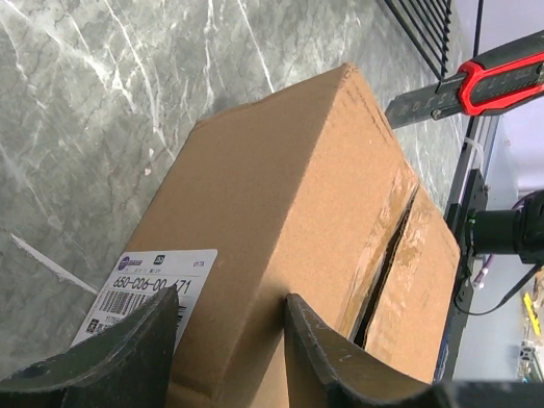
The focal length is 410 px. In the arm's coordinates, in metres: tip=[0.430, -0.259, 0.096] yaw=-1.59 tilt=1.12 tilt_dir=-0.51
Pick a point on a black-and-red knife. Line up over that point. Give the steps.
Black-and-red knife: at (536, 65)
Spot straight below the gripper: (228, 300)
Error right in the image ≈ 0.138 m
Error up in the image ≈ 0.113 m
Image right, in the arm's axes = (cos(yaw), sin(yaw)) = (cos(-1.59), sin(-1.59)) = (-0.019, -1.000)
Image up, in the arm's axes = (-sin(yaw), cos(yaw)) = (1.000, -0.019)
Move = error right · image right + error up · image up = 0.138 · (-0.019, -1.000) + 0.113 · (1.000, -0.019) = (0.110, -0.140) m
Target = tip + move = (0.430, -0.259) + (0.110, -0.140) = (0.540, -0.399) m
Distance to move = √(0.110² + (-0.140)²) = 0.178 m
Already lined up (within 0.02 m)? 0.178 ≥ 0.02, so no
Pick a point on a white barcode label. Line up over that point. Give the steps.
White barcode label: at (144, 273)
Spot straight below the gripper: (228, 300)
Error right in the image ≈ -0.004 m
Error up in the image ≈ 0.010 m
Image right, in the arm's axes = (cos(yaw), sin(yaw)) = (cos(-1.59), sin(-1.59)) = (-0.019, -1.000)
Image up, in the arm's axes = (-sin(yaw), cos(yaw)) = (1.000, -0.019)
Move = error right · image right + error up · image up = -0.004 · (-0.019, -1.000) + 0.010 · (1.000, -0.019) = (0.010, 0.004) m
Target = tip + move = (0.430, -0.259) + (0.010, 0.004) = (0.440, -0.255) m
Distance to move = √(0.010² + 0.004²) = 0.011 m
Already lined up (within 0.02 m)? 0.011 < 0.02, so yes
